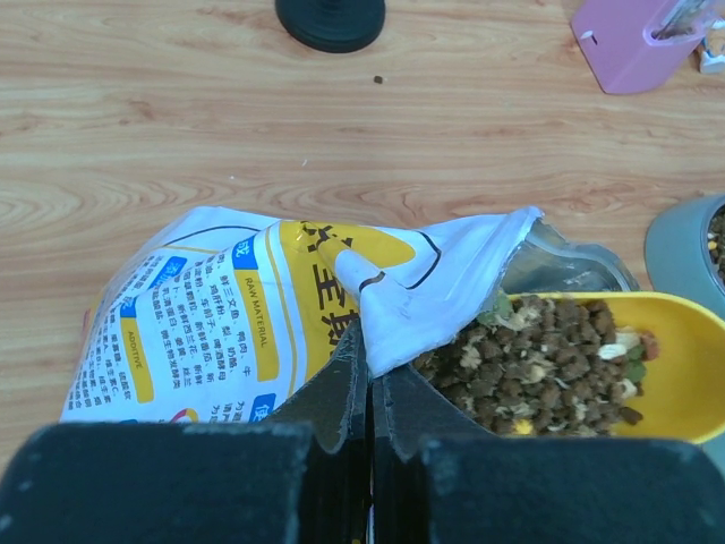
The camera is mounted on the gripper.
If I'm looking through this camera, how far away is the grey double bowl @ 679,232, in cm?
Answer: 44.6
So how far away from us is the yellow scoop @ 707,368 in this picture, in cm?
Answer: 17.4
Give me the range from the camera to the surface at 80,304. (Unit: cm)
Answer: 37.1
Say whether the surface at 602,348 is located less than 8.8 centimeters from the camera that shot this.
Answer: no
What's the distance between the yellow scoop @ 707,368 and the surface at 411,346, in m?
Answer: 0.127
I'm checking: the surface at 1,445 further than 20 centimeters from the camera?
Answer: yes
